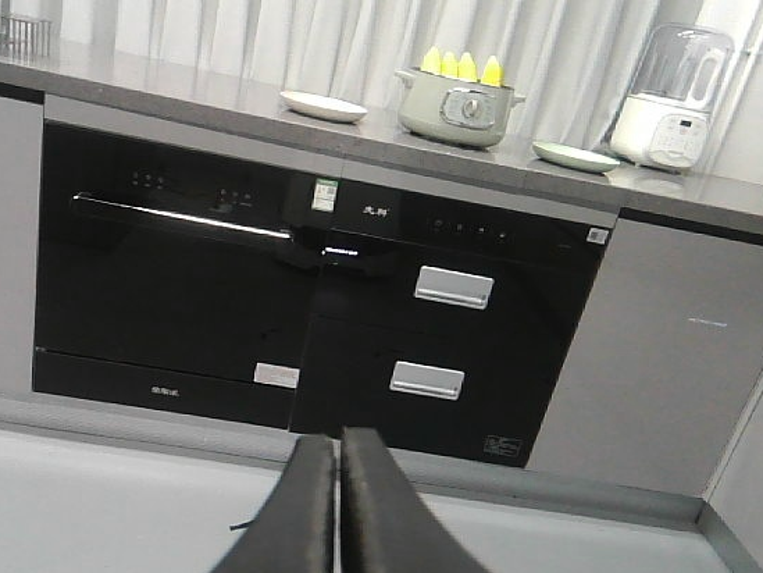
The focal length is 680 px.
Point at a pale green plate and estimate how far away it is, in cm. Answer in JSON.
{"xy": [574, 156], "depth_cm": 163.4}
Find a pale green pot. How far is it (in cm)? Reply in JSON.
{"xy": [459, 110], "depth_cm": 143.4}
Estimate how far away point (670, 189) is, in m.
1.523
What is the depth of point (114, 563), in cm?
129.3
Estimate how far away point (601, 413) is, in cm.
163.5
